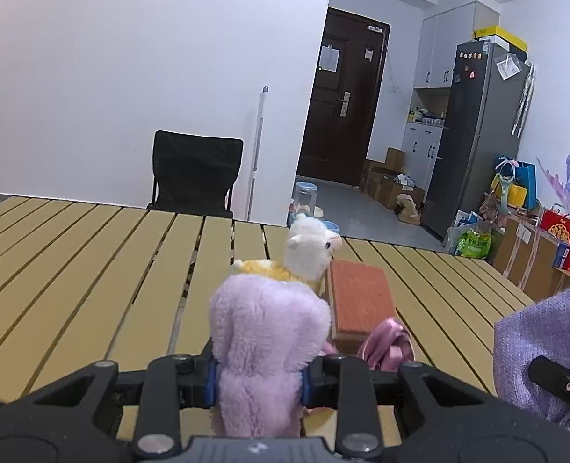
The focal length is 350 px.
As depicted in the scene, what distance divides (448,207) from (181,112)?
2.209m

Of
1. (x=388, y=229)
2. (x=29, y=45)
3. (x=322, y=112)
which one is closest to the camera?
(x=29, y=45)

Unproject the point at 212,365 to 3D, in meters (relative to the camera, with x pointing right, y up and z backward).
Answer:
(-0.024, -0.044, -0.108)

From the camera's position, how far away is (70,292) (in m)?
0.357

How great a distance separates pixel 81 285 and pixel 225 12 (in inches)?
65.83

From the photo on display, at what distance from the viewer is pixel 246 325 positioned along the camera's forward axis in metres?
0.107

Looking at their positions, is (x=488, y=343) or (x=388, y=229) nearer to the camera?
(x=488, y=343)

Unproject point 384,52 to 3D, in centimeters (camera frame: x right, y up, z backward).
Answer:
(123.7, 219.9, -377.1)

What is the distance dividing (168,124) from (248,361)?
1.796 m

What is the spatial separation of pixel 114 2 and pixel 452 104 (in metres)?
2.738

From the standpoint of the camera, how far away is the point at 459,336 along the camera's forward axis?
43.4 cm

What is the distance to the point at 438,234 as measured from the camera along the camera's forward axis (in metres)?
2.828

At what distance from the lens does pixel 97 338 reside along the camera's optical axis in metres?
0.298

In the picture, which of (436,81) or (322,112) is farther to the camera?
(322,112)

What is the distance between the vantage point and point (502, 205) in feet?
7.344

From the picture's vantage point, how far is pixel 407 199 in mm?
3196

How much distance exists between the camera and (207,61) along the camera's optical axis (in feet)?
5.296

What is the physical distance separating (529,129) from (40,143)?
11.688 ft

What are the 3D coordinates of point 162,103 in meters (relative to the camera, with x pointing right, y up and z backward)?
(-0.622, 0.674, -1.651)

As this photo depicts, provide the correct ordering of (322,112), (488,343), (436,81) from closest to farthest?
1. (488,343)
2. (436,81)
3. (322,112)

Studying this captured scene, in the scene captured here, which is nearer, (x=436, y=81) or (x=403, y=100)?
(x=436, y=81)

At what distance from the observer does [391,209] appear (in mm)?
3518

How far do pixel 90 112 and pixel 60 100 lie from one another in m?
0.211
